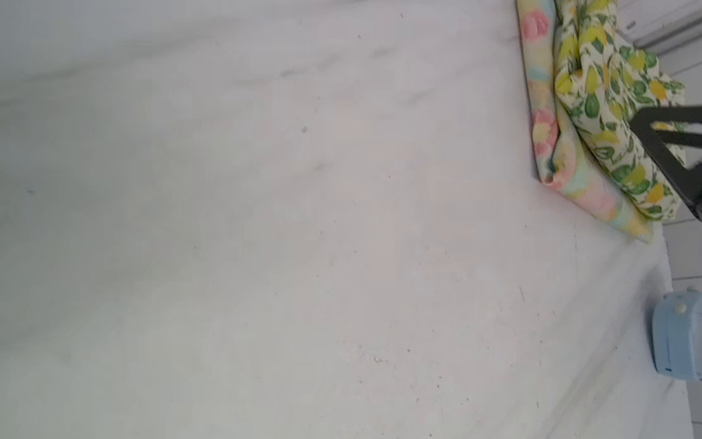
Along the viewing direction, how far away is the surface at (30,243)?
about 15.8 centimeters
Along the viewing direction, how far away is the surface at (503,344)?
about 32.6 centimeters
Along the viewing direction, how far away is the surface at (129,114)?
about 18.7 centimeters
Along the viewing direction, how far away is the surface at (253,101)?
about 22.6 centimeters
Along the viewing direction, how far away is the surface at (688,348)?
about 47.1 centimeters
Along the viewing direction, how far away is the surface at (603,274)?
about 45.4 centimeters
